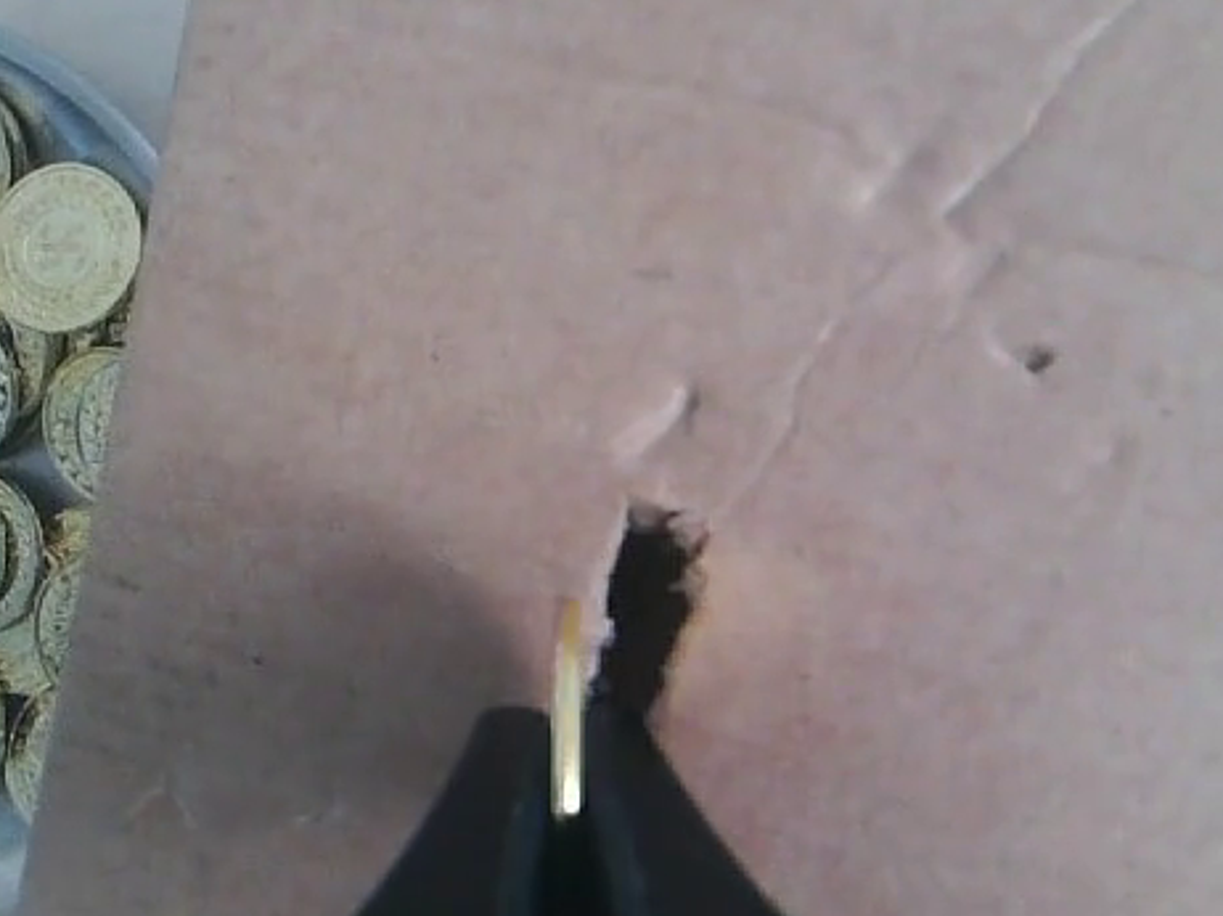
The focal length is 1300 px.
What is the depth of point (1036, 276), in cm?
12.0
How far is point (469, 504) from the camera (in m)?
0.138
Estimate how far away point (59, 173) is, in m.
0.264
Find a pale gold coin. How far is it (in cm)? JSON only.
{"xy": [62, 250], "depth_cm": 26.2}
